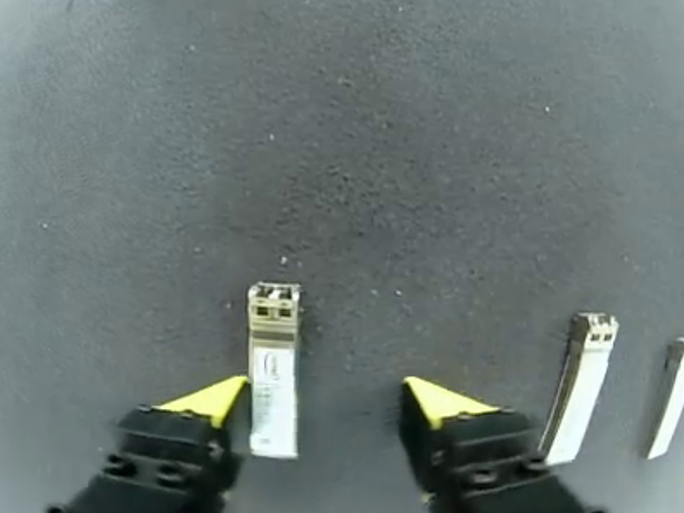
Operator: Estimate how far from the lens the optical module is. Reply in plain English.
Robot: It's 10 cm away.
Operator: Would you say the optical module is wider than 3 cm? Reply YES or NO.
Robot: NO
